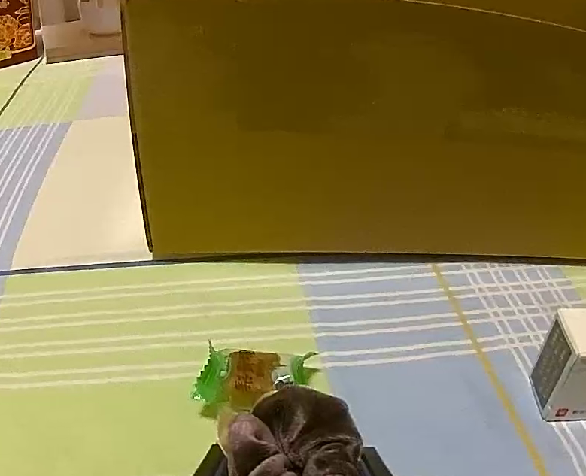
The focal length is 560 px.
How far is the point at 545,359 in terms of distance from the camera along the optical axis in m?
0.20

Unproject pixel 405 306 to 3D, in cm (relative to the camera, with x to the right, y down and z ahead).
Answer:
(5.2, 3.1, 25.4)

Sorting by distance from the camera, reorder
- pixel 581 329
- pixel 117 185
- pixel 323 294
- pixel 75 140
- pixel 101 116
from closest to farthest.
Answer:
pixel 581 329
pixel 323 294
pixel 117 185
pixel 75 140
pixel 101 116

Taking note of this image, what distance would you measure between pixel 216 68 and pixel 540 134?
0.14 m

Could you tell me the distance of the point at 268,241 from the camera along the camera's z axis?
269 millimetres

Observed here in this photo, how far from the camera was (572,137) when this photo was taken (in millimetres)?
236

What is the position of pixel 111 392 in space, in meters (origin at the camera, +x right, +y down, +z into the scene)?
(-0.071, 0.059, 0.205)

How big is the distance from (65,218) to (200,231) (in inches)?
3.54

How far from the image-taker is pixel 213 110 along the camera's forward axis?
22.5 cm

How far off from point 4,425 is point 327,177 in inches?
6.69

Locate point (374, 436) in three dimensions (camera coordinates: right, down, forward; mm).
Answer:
(30, 72, 195)

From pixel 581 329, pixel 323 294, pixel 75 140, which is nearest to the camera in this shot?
pixel 581 329

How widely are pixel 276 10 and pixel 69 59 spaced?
0.38m

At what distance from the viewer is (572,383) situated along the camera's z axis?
18.9 cm

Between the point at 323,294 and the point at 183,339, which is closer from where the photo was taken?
the point at 183,339

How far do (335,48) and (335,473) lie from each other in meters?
0.15

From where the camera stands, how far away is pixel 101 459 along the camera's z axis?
0.18m

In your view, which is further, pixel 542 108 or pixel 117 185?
pixel 117 185

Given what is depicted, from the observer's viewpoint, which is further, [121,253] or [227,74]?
[121,253]

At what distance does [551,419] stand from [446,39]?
6.18 inches

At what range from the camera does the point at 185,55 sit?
209 millimetres

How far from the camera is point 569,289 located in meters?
0.27

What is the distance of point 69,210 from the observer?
0.30 m
